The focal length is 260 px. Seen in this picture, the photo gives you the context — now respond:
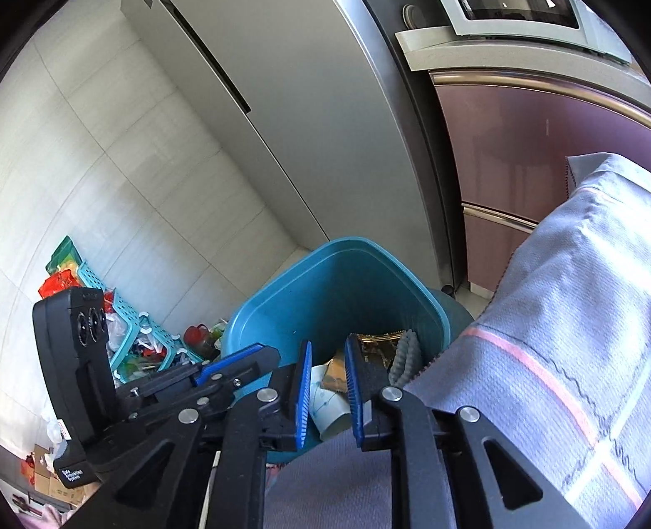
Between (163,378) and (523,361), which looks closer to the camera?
(523,361)

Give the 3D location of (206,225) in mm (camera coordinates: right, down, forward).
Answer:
(-572, -195, 1136)

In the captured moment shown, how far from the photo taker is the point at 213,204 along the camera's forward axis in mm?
1123

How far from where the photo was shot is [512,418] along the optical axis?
0.216ft

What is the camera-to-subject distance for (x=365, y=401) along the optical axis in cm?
7.6

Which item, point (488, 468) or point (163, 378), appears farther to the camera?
point (163, 378)

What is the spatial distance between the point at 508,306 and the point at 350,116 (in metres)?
0.478

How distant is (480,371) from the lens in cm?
8.8

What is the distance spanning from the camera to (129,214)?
0.876 m

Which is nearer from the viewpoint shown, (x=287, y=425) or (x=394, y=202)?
(x=287, y=425)

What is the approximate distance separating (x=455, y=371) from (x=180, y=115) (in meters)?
1.269

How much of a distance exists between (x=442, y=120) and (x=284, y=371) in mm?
565

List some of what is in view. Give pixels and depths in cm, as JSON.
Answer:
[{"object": "cup", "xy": [330, 406], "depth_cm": 23.3}]

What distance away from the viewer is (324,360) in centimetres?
35.6

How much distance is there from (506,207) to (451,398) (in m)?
0.533

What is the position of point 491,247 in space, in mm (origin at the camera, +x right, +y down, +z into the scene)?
(427, -52, 559)

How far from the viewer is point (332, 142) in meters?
0.564

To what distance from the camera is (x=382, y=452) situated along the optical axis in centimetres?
8.5
